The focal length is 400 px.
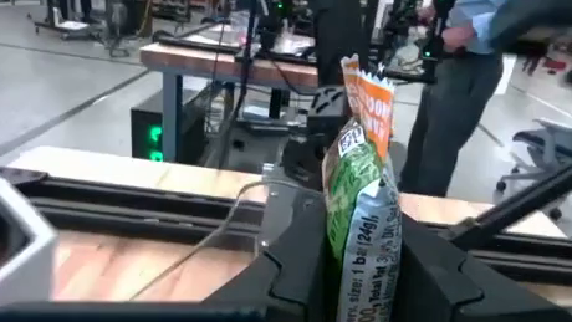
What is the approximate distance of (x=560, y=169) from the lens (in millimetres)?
397

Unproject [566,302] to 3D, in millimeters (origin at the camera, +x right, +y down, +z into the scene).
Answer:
(311, 158, 419)

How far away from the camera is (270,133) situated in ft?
8.430

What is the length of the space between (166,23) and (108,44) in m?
0.767

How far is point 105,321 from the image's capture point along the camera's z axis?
0.118 ft

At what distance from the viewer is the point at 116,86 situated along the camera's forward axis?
156.93 inches

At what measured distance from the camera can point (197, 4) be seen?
5.293 meters

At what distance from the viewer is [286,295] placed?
0.201 feet

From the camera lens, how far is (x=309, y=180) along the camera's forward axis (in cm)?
39.8

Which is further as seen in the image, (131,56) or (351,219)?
(131,56)

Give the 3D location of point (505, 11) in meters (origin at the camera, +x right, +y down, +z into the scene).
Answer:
(0.110, -0.075, 0.191)

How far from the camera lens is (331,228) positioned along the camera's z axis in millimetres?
84

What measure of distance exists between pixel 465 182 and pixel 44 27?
213.54 inches

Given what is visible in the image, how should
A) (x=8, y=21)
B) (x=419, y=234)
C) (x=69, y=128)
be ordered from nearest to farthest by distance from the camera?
(x=419, y=234)
(x=69, y=128)
(x=8, y=21)

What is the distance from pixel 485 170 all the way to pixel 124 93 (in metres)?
3.170

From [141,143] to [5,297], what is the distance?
76.09 inches

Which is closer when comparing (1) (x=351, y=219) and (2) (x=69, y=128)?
(1) (x=351, y=219)

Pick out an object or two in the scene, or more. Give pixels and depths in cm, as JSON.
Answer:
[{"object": "green-tan granola bar", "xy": [363, 238], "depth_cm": 7.7}]
